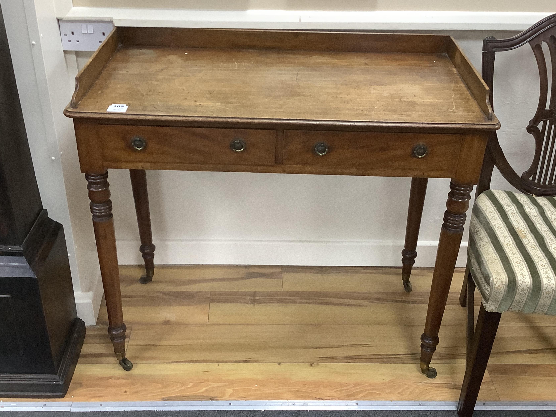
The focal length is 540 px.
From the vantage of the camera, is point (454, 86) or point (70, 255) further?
point (70, 255)

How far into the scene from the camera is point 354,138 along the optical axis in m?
1.27

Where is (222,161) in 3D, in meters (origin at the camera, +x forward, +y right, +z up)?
(1.32, -0.14, 0.12)

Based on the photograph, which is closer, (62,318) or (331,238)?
(62,318)

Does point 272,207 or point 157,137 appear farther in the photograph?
point 272,207

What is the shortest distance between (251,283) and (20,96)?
3.46ft

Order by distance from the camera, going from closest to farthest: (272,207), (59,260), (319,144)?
1. (319,144)
2. (59,260)
3. (272,207)

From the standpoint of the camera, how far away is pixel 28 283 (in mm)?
1448

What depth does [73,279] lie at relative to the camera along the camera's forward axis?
178 cm

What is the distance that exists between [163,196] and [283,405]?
0.85 meters

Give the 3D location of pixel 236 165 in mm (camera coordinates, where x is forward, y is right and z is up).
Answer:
(1325, -102, 107)

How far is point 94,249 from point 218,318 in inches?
20.3

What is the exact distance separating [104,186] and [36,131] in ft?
1.03

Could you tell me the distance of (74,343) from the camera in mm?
1726

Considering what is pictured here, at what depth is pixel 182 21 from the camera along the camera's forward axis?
1.59 meters

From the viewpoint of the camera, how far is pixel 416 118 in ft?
4.11

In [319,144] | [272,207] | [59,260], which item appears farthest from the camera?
[272,207]

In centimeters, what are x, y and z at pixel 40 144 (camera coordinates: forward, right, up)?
(151, -67, 18)

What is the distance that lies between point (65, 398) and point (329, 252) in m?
1.06

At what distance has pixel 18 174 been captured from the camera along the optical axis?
56.1 inches

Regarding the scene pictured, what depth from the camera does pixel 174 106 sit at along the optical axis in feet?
4.18

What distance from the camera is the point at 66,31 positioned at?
5.12 ft

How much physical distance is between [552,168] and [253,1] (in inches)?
41.1
